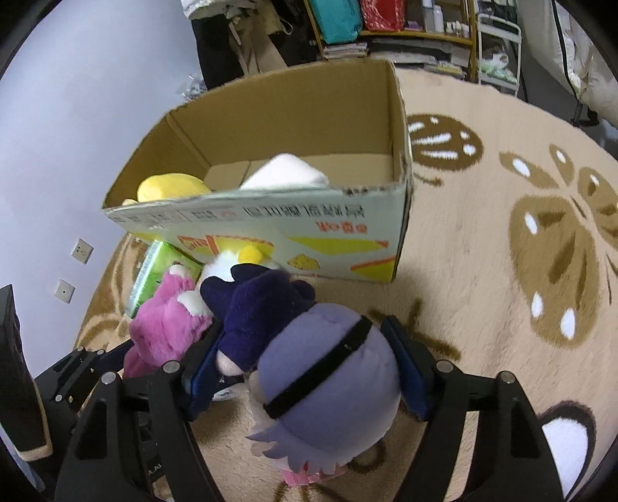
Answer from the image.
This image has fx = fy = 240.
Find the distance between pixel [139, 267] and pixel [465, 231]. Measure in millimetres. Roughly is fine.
387
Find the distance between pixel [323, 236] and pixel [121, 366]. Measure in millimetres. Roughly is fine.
193
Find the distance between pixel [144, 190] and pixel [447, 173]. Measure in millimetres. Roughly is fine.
293
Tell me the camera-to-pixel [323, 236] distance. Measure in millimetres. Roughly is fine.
126
